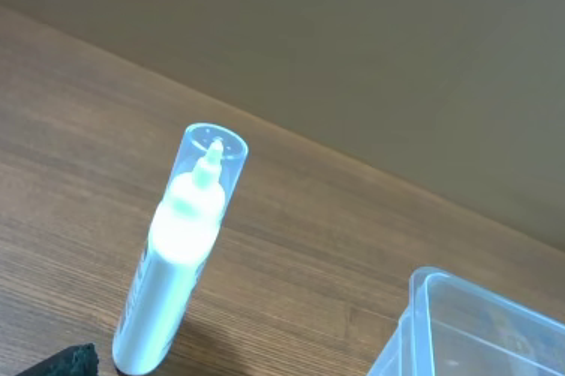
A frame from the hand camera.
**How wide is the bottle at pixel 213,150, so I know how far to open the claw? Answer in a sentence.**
It measures about 1.1 inches.

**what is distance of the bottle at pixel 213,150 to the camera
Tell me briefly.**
About 8.7 inches from the camera.

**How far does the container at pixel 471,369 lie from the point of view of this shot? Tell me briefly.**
About 12.3 inches from the camera.

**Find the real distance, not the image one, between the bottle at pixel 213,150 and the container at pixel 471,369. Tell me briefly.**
Around 8.4 inches, point to point.

